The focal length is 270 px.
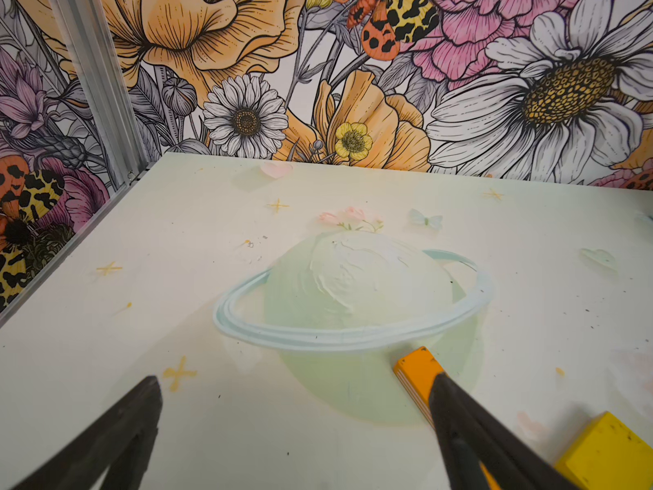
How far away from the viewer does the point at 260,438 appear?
0.173 meters

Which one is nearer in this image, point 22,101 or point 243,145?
point 22,101

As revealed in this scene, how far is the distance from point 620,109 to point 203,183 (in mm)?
598

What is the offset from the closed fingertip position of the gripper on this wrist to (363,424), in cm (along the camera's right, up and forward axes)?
(3.3, -6.3, 9.3)

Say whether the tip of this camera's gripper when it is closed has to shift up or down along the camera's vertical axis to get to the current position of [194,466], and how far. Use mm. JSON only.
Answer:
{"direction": "down", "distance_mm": 74}

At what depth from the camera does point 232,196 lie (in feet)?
1.178

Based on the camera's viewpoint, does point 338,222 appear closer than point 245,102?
Yes

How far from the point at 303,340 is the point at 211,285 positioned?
3.96 inches

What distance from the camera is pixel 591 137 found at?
0.455 metres

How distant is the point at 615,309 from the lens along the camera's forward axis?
0.983 feet

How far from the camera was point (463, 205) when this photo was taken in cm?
40.9

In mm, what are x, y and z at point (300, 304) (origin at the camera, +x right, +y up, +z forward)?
(-26, -51, 250)

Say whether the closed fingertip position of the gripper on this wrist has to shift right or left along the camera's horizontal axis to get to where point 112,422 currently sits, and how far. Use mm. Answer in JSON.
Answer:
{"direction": "left", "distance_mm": 47}

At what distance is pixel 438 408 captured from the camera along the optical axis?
0.097 metres

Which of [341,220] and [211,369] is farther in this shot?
[341,220]

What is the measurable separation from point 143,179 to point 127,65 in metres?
0.150

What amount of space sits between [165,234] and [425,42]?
39.0cm

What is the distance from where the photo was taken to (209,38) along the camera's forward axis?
0.340 meters

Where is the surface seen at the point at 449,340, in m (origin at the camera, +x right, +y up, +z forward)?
(0.102, -0.075, 0.246)

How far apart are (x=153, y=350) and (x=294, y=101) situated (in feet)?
1.138

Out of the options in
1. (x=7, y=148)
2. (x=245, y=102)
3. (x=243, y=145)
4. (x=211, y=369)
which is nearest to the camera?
(x=211, y=369)

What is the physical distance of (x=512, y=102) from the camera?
0.413 metres

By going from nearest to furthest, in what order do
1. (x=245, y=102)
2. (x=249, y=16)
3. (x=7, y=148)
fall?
(x=7, y=148) → (x=249, y=16) → (x=245, y=102)

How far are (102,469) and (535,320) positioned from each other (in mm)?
324

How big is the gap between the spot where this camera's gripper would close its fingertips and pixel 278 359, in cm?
12.3

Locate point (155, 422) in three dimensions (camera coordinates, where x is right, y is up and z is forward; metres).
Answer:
(-0.058, -0.056, 0.089)

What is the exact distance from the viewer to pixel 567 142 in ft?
1.498
